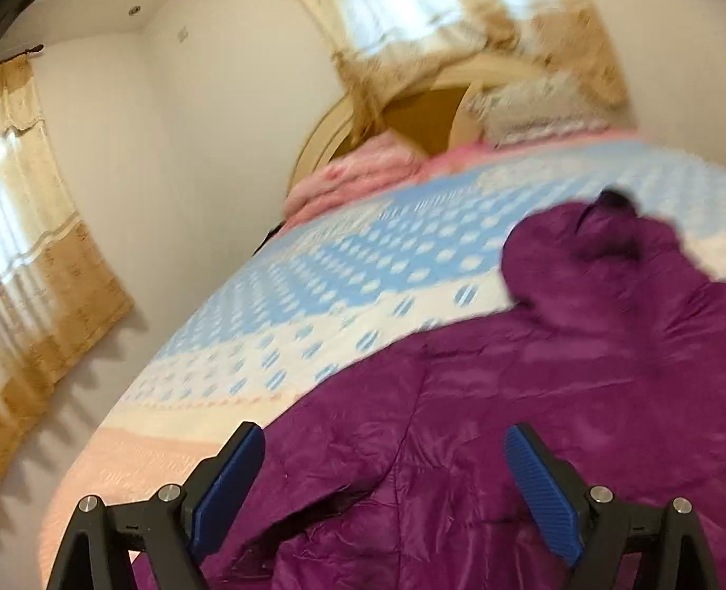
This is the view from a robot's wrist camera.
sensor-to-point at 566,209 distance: 30.1 centimeters
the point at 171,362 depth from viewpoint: 58.3 centimeters
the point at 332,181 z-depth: 119.4 centimeters
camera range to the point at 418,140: 142.8 centimeters
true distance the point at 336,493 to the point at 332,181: 117.5 centimeters
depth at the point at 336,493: 15.9 centimeters
